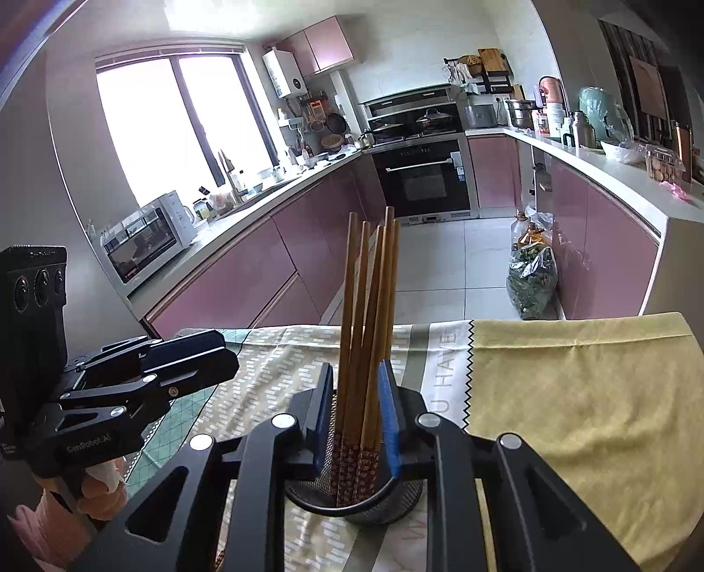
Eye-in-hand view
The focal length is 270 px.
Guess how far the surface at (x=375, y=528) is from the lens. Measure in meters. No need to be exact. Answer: About 0.17 m.
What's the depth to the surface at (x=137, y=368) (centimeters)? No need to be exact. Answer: About 14 cm.
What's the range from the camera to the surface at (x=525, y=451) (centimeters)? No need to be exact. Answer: About 6 cm.
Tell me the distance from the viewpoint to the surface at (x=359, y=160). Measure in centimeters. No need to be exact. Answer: About 214 cm.
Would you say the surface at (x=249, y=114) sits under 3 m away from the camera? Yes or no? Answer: Yes.
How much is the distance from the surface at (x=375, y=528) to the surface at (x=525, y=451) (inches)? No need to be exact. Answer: About 7 in.
